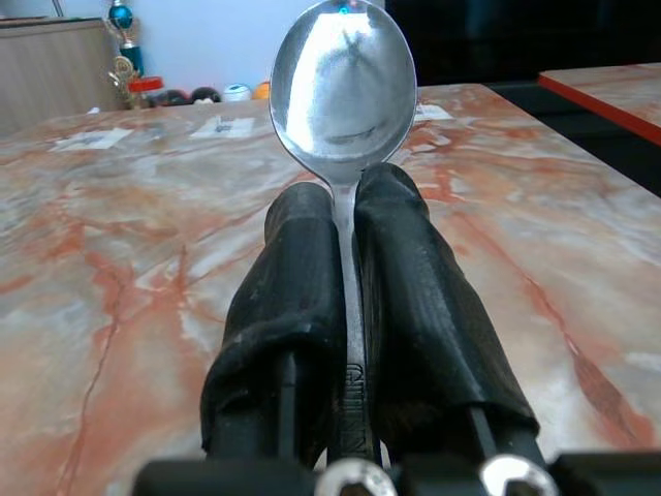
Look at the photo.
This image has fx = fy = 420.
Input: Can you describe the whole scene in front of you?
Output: I am holding a shiny metal spoon upright between my two gripper fingers, above a table with a marble-patterned top. At the far end of the table there are some small items, including a container with a red lid, and a few white patches lie on the surface. Part of another table with a red edge is visible on the right.
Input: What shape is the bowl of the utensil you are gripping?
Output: It is a rounded oval.
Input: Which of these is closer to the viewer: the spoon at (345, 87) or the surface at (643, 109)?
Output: the spoon at (345, 87)
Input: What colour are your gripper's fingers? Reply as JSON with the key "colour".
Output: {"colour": "black"}
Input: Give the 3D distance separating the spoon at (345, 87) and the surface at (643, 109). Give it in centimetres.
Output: roughly 68.2 centimetres
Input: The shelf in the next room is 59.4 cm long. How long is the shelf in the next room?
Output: 59.4 cm long
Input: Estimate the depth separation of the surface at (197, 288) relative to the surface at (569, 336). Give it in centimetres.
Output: roughly 6.4 centimetres
